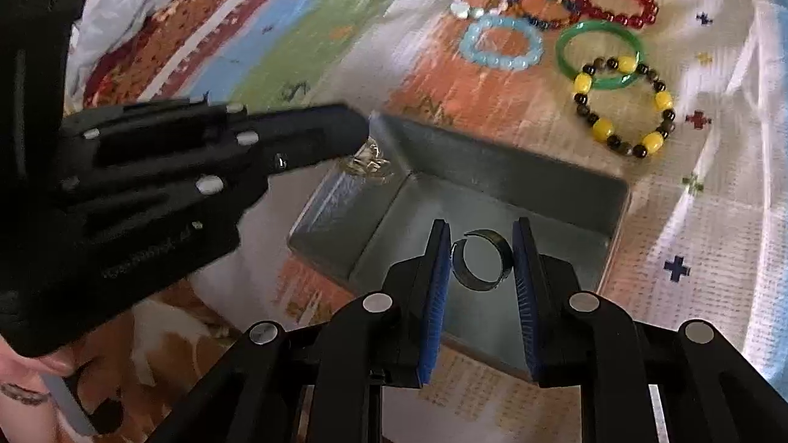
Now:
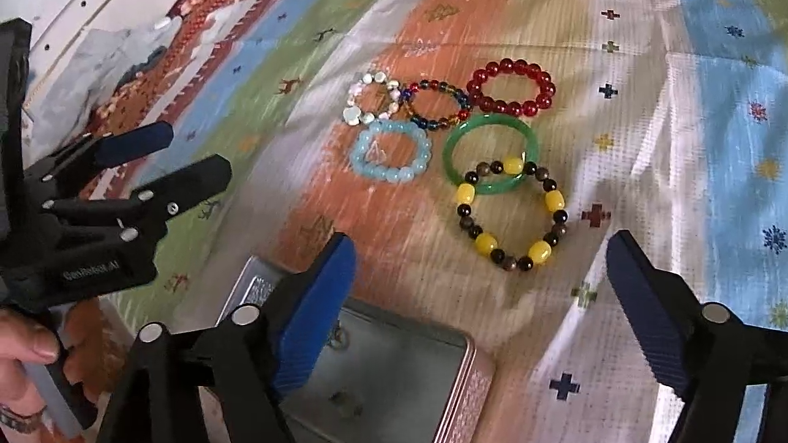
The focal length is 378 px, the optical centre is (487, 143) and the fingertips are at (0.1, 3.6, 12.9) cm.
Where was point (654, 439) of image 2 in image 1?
[751, 332]
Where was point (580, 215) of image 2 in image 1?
[684, 118]
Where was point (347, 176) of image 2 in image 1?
[456, 62]
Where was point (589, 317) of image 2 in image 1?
[697, 205]
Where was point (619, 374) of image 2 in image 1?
[724, 262]
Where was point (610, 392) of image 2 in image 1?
[715, 278]
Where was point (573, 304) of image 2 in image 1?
[684, 191]
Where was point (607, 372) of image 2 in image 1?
[713, 258]
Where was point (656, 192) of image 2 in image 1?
[748, 109]
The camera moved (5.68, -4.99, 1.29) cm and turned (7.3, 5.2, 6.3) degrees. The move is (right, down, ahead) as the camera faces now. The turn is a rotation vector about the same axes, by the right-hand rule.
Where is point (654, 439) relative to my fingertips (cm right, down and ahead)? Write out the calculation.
Match in image 1: (751, 332)
Lens distortion: too large to triangulate
Depth: about 14.1 cm
Right of the camera: about 9.0 cm
Down from the camera: about 16.0 cm
From the fingertips = (right, down, depth) - fingertips = (9.0, 16.0, 14.1) - (0.1, 3.6, 12.9) = (8.9, 12.4, 1.2) cm
Would closing now pinch that exact spot? no
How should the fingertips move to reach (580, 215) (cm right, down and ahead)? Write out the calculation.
Match in image 1: (684, 118)
Lens distortion: too large to triangulate
Depth: about 24.5 cm
Right of the camera: about 6.2 cm
Down from the camera: about 4.9 cm
From the fingertips = (right, down, depth) - fingertips = (6.2, 4.9, 24.5) - (0.1, 3.6, 12.9) = (6.1, 1.3, 11.6) cm
Would closing now pinch that exact spot? no
